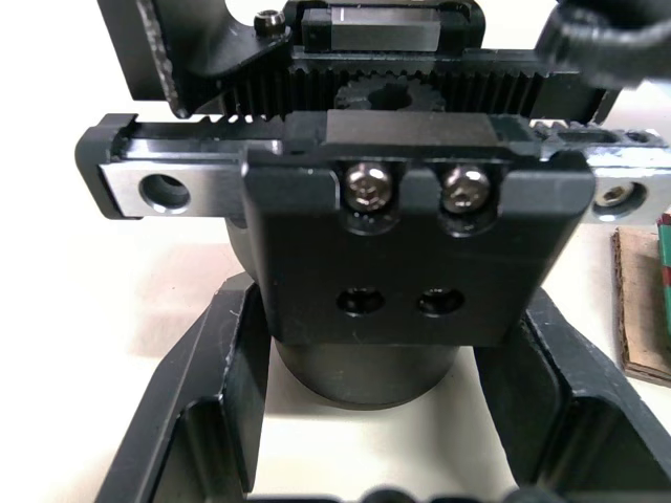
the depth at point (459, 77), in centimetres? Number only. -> 6.4
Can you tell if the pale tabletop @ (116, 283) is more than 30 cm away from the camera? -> no
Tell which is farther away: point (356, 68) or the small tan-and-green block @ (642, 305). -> small tan-and-green block @ (642, 305)
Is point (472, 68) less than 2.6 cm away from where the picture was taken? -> no
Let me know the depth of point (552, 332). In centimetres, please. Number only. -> 6.5
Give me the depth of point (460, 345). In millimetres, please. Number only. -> 61
